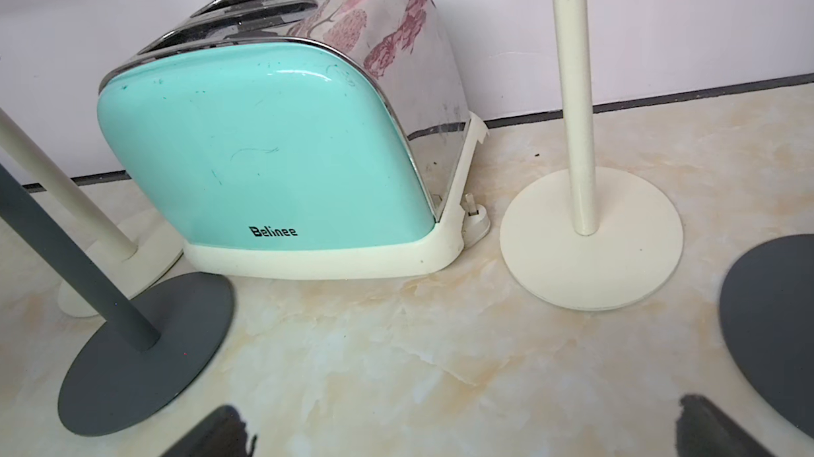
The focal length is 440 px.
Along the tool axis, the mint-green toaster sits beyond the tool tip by 20 cm.
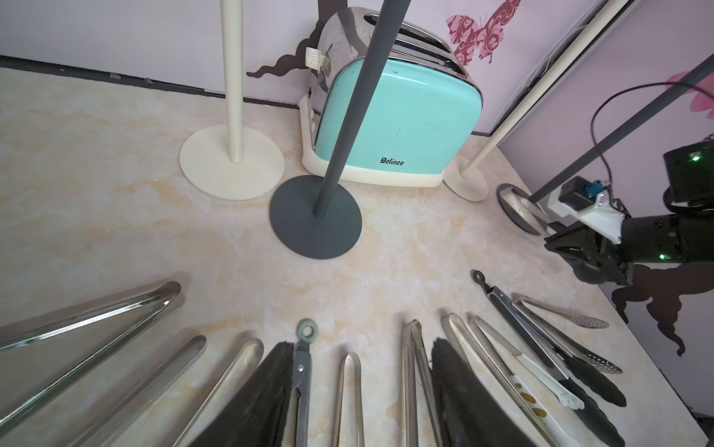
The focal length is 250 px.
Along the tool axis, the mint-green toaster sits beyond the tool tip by 31 cm.
